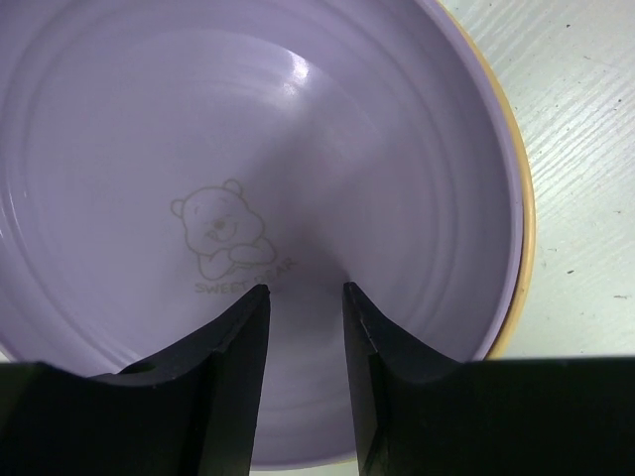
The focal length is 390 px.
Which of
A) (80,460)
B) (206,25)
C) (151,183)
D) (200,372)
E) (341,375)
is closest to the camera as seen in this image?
(80,460)

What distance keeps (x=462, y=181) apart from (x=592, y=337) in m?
0.118

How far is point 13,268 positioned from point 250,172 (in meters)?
0.105

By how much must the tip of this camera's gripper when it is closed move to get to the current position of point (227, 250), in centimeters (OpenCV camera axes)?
(-3.1, -1.6, 0.7)

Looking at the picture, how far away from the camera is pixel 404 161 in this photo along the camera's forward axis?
5.56 inches

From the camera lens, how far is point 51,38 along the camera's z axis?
128 mm

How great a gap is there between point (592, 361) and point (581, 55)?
14.7 cm

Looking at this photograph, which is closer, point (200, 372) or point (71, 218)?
point (200, 372)

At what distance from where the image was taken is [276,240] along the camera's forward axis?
0.154 m

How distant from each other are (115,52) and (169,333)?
0.367ft

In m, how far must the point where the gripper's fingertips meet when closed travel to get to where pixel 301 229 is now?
0.024

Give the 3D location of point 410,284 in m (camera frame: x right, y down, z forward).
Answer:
(0.036, 0.017, 0.156)

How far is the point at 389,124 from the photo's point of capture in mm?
137

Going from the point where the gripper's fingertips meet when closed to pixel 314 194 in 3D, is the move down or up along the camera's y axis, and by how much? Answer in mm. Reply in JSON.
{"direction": "up", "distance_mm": 37}

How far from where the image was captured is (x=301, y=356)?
6.80 inches

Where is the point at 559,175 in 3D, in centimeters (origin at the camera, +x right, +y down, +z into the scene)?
(9.6, -2.7, 15.6)

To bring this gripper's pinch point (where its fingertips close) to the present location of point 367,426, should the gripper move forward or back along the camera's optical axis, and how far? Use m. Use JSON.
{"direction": "back", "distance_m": 0.077}

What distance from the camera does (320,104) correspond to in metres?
0.136

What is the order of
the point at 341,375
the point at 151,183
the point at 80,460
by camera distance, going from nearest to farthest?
the point at 80,460 < the point at 151,183 < the point at 341,375

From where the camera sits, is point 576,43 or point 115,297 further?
point 115,297

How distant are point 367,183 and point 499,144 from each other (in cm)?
4.6

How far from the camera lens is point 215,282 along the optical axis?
0.161 meters

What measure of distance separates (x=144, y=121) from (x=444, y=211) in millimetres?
115

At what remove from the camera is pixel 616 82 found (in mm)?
140

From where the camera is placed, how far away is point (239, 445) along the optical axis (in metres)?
0.093

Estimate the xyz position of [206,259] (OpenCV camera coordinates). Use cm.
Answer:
(-4.5, 0.7, 15.7)
